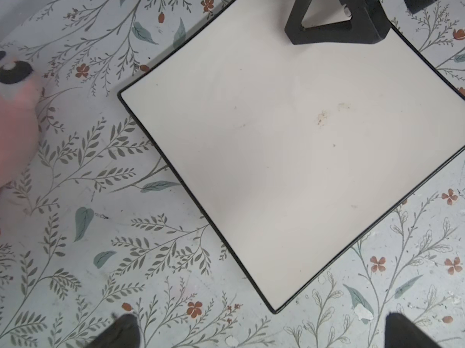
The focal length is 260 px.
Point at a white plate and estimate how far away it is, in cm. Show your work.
Pixel: (299, 137)
Endpoints: (197, 203), (394, 31)
Size in the image = √((394 - 197)² + (203 - 31)²) = 262 px
Real size ≈ 22.1 cm
Depth = focal length × real size / size in the image = 260 × 22.1 / 262 = 21.9 cm
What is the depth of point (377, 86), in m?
0.221
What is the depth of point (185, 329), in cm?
23.3
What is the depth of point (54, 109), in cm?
26.4
